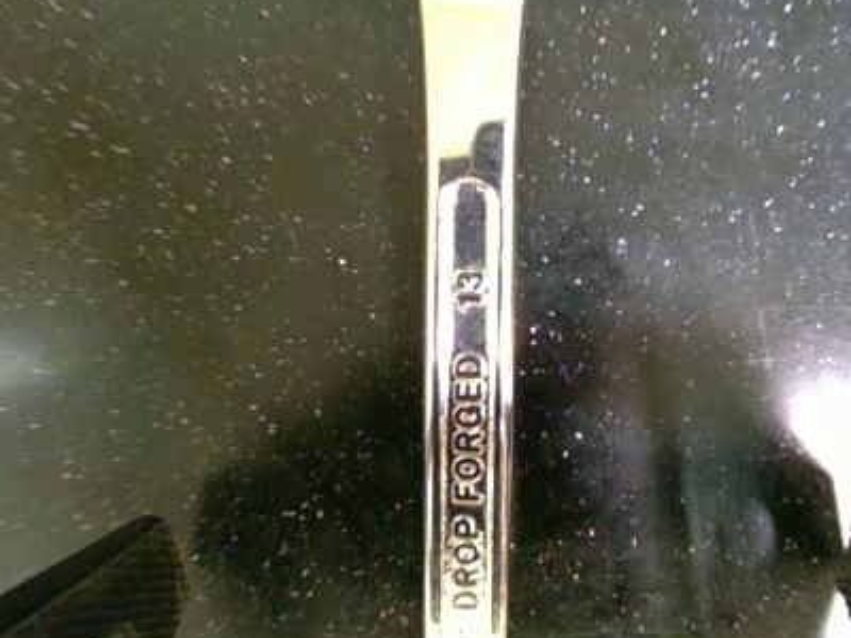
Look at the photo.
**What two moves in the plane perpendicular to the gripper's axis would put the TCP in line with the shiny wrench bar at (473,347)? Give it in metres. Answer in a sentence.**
The alignment correction needed for the shiny wrench bar at (473,347) in the tool frame is 0.005 metres left and 0.024 metres up.

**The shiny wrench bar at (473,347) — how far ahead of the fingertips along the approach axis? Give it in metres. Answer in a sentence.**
The approach-axis offset between the TCP and the shiny wrench bar at (473,347) is 0.017 metres.

